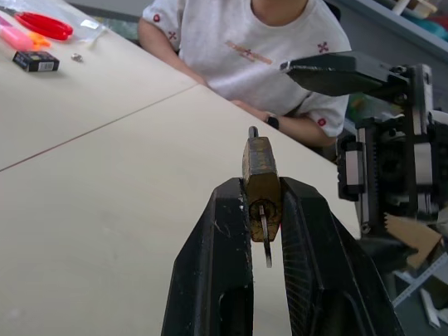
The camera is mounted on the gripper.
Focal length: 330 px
Prompt: Depth order question: does the brass padlock at (x=260, y=180) come after the surface at (x=225, y=256) going away from the camera? Reply YES or NO.
Response: YES

Prompt: From this vantage point, how far off is the surface at (x=77, y=87)?
Response: Roughly 43.8 cm

Prompt: Estimate depth: the surface at (x=290, y=215).
Response: Roughly 8.1 cm

Prompt: Say the depth of the surface at (x=12, y=316).
Response: Roughly 19.0 cm

Prompt: Is the surface at (x=16, y=75) at a shallower depth than the surface at (x=315, y=36)? Reply YES or NO.
Response: YES

Prompt: Find the depth of the surface at (x=66, y=40).
Response: Roughly 53.8 cm

Prompt: How far is it from the brass padlock at (x=260, y=180) over to the surface at (x=16, y=75)?
Response: Roughly 41.0 cm

